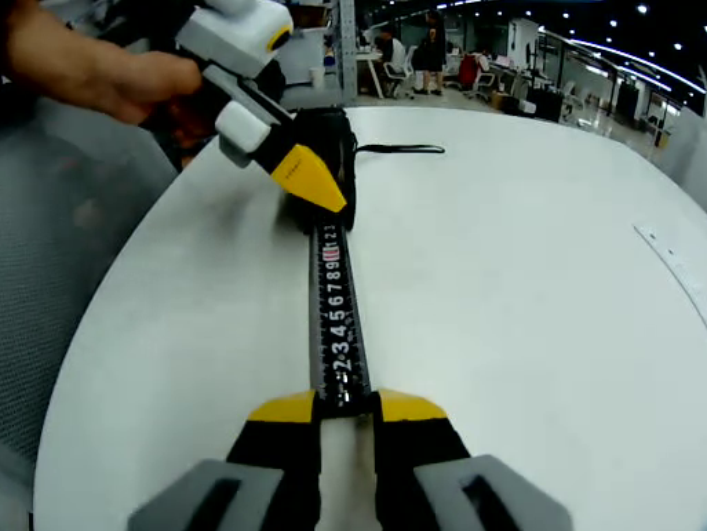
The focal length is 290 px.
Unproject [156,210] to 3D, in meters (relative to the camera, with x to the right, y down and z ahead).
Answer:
(-0.226, -0.064, 0.275)

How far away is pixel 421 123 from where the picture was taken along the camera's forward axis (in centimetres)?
45.6

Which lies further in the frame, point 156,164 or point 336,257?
point 156,164

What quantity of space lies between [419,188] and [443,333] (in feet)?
0.545

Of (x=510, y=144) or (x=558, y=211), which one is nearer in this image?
(x=558, y=211)

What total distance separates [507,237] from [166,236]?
0.305 metres

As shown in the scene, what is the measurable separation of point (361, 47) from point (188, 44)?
14.491ft

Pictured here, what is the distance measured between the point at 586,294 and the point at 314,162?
0.218m

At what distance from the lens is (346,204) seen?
0.683 ft

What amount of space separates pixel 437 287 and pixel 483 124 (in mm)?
457

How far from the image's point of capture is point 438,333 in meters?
0.155

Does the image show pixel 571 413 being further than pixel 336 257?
No

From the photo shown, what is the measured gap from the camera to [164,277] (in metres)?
0.193

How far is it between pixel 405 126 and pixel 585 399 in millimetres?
451

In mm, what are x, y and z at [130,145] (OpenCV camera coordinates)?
(-283, -154, 266)

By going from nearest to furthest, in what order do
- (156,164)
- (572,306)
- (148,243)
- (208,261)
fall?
(572,306) → (208,261) → (148,243) → (156,164)

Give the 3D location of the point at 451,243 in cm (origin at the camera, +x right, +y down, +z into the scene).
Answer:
(7.4, -1.7, 21.1)

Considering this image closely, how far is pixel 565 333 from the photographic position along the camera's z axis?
14.5cm

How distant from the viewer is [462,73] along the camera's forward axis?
3.774 m

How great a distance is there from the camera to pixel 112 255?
0.238 metres

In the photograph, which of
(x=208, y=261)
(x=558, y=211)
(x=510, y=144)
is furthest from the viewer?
(x=510, y=144)

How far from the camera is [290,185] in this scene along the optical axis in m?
0.180

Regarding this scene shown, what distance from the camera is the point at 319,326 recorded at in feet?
0.478
